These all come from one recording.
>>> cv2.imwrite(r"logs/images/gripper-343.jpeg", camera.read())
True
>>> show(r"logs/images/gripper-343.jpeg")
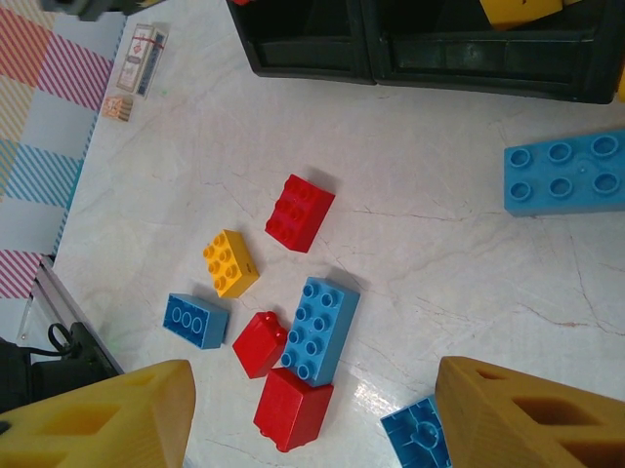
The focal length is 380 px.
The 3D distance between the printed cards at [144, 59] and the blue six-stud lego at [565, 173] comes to 0.49 m.
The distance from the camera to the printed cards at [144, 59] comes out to 0.48 m.
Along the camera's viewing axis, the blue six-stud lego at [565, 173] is 0.17 m out.
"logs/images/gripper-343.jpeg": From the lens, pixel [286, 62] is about 0.28 m away.
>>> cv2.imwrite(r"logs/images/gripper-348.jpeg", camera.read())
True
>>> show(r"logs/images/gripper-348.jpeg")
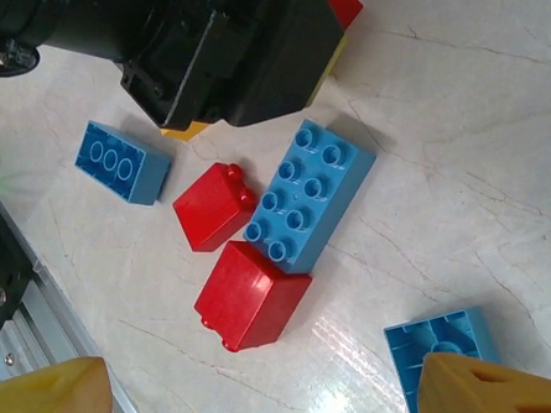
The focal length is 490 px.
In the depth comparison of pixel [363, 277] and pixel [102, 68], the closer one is pixel [363, 277].
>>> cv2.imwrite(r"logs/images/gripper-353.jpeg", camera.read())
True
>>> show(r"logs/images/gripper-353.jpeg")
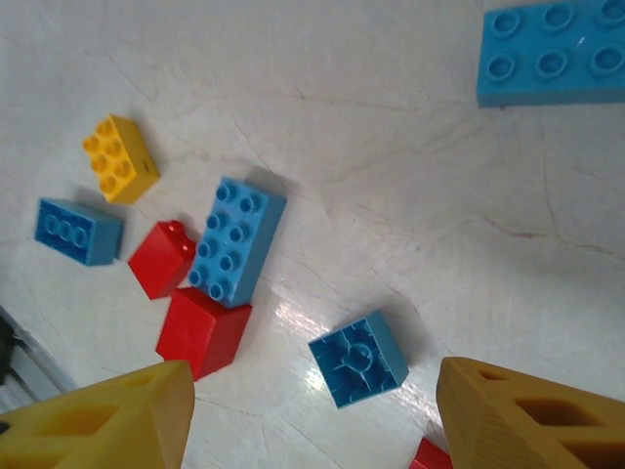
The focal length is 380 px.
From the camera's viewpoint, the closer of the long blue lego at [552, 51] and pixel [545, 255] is the long blue lego at [552, 51].
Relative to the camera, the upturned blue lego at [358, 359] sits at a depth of 0.18 m.
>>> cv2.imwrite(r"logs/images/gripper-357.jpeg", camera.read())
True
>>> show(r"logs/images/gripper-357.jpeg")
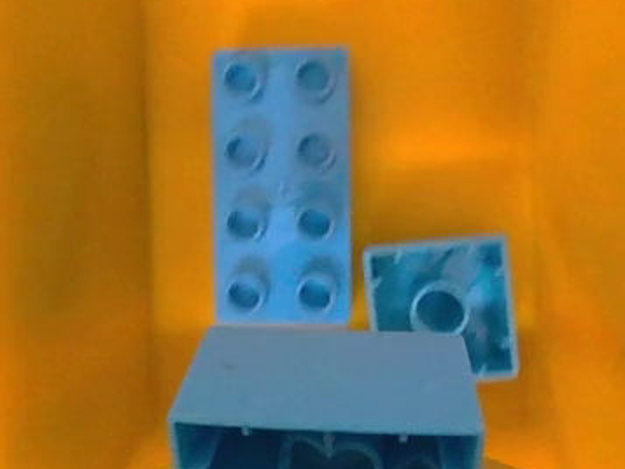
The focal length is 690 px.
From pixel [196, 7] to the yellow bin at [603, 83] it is 0.10 m.
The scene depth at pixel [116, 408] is 0.15 m.
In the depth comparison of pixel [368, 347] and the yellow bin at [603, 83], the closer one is pixel [368, 347].
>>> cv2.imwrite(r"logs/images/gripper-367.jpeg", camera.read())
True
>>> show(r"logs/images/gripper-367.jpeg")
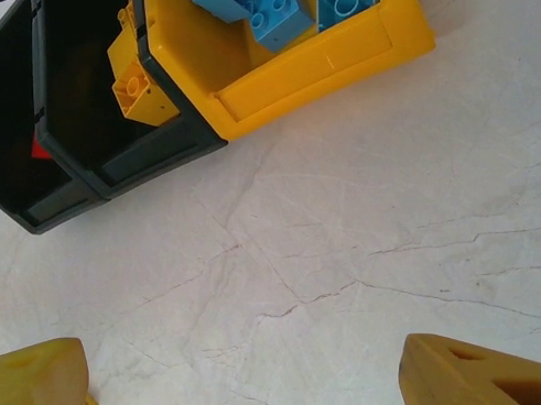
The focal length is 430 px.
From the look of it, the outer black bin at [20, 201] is 0.37 m from the camera.
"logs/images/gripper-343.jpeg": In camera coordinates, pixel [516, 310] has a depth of 0.19 m.
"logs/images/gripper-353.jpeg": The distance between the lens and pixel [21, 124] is 0.32 m.
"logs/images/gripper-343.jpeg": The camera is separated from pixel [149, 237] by 0.44 m.
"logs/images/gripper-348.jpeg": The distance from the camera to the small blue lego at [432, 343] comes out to 0.19 m.
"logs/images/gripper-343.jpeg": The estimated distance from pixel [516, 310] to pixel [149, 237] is 0.38 m.
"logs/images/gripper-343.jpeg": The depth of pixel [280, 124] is 0.32 m.
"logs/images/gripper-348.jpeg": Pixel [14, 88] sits 0.41 m from the camera.
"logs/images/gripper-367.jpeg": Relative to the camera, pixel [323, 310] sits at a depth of 0.24 m.
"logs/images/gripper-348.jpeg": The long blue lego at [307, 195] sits 0.21 m from the camera.
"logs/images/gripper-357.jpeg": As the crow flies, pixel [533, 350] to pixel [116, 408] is 0.10 m.
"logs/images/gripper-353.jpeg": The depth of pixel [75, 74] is 0.29 m.
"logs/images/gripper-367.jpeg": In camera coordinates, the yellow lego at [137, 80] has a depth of 0.29 m.
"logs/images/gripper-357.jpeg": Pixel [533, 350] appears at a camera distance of 0.16 m.
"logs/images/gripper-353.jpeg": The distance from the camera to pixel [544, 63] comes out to 0.14 m.
